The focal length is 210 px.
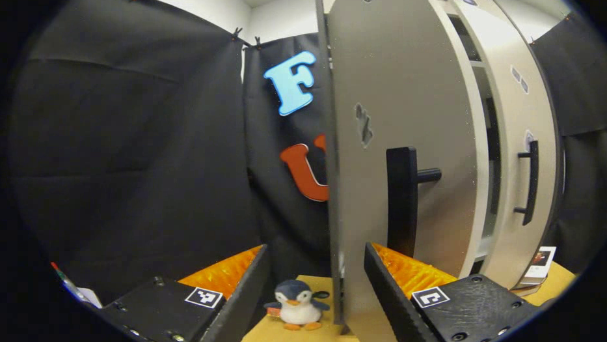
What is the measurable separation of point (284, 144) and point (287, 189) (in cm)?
25.0

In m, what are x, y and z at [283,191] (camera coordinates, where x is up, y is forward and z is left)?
(-0.118, 1.043, 0.098)

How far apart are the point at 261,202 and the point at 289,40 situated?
3.275ft

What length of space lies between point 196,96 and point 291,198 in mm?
695

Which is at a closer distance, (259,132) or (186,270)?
(186,270)

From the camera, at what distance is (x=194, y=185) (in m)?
0.744

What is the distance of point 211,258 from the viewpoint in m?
0.766

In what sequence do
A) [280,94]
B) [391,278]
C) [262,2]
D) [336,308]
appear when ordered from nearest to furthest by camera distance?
[391,278] < [336,308] < [280,94] < [262,2]

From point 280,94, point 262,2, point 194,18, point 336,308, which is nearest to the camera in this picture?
point 336,308

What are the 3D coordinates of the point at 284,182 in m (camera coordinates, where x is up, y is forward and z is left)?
(-0.066, 1.035, 0.094)

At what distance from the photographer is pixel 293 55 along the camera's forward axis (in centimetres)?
94.5

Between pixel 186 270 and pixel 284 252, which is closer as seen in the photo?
pixel 186 270

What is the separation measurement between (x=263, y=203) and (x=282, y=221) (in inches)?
5.58

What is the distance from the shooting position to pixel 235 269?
105 millimetres

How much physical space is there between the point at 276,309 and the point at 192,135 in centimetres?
78.8

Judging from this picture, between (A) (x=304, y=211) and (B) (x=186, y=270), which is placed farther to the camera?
(A) (x=304, y=211)

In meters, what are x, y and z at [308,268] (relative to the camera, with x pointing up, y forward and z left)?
(-0.641, 1.097, -0.013)

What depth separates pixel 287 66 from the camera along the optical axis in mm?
950

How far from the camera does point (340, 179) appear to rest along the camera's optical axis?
14.28 inches

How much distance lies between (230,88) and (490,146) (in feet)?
3.611

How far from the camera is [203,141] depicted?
77.7cm

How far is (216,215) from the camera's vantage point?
82.3 cm

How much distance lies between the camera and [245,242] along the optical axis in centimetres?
96.3
